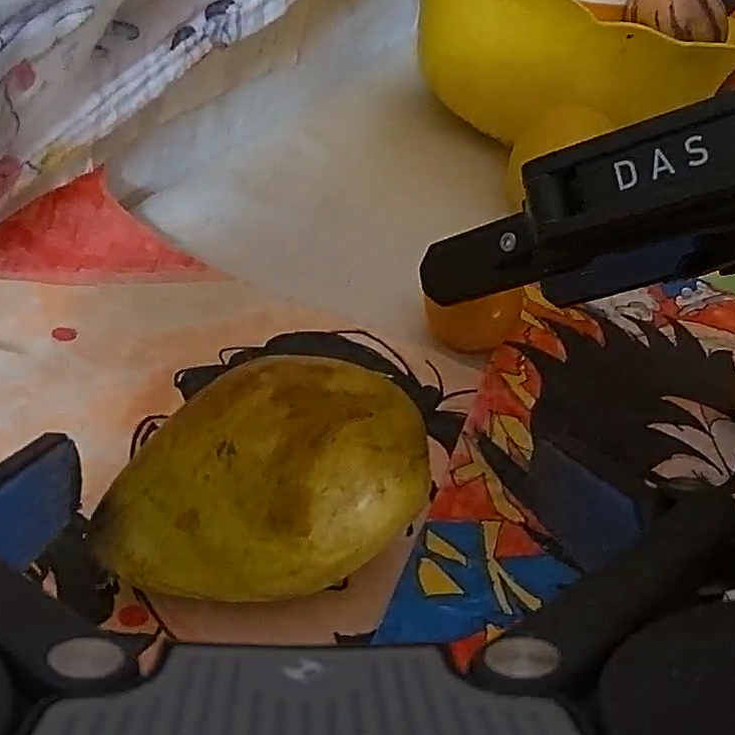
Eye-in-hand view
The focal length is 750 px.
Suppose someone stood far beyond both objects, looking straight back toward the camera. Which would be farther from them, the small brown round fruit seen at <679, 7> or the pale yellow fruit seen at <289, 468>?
the pale yellow fruit

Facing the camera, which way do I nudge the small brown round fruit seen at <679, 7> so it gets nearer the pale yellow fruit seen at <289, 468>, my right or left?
right

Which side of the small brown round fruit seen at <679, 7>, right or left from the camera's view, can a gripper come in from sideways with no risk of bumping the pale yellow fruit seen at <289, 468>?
right

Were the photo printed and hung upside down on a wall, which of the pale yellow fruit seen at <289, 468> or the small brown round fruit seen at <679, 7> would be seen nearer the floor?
the small brown round fruit

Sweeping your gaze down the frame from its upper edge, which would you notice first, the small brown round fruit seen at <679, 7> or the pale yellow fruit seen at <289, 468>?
the small brown round fruit

